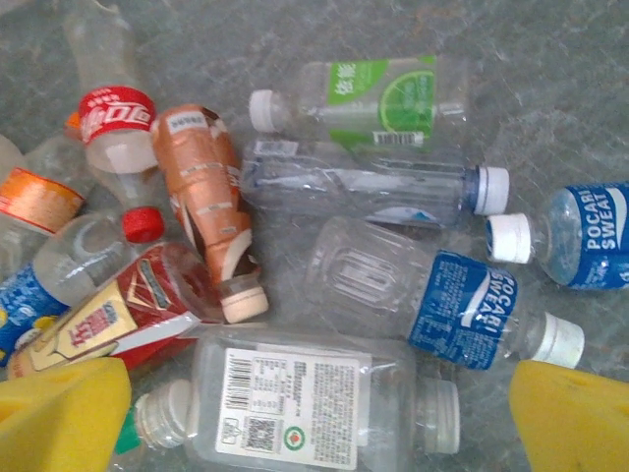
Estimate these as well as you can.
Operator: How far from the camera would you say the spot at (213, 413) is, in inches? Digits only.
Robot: 9.2
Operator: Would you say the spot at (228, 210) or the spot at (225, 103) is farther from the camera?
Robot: spot at (225, 103)
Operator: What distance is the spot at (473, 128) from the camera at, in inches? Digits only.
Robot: 11.8
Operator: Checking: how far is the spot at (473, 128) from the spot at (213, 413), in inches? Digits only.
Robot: 10.8
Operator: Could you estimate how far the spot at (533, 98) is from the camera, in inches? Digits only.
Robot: 11.6
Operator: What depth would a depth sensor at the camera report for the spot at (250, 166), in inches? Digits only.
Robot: 10.9
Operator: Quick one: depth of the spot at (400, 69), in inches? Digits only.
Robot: 10.3
